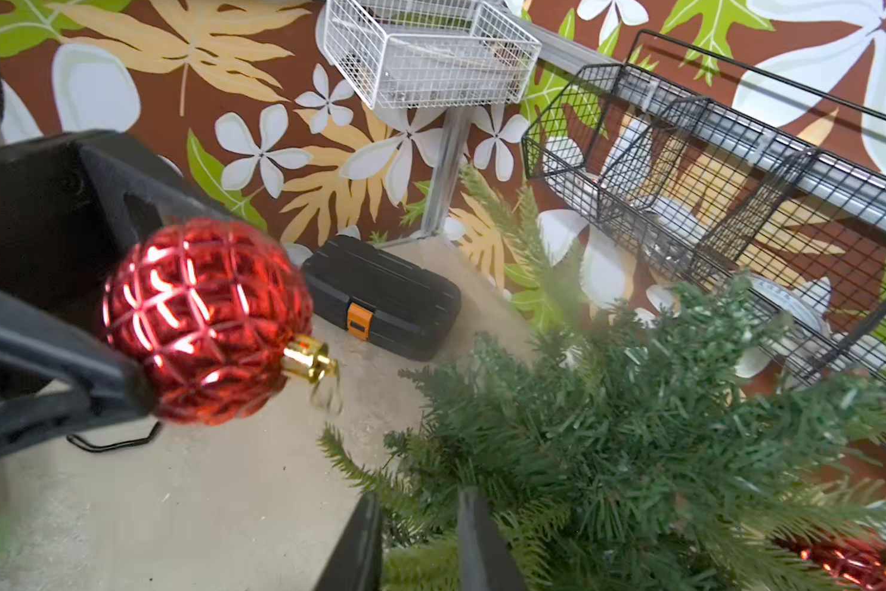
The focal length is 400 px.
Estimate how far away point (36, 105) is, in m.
0.440
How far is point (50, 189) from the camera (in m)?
0.132
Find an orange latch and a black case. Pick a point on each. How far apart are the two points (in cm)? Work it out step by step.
Orange latch: at (358, 315), depth ≈ 59.2 cm
Black case: at (355, 273), depth ≈ 63.2 cm
Offset in the image plane ≈ 6.0 cm
Depth offset = 63.2 − 59.2 = 4.0 cm
Straight-line distance = √(offset in the image plane² + depth offset²) = √(6.0² + 4.0²) = 7.2 cm
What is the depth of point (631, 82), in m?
0.485
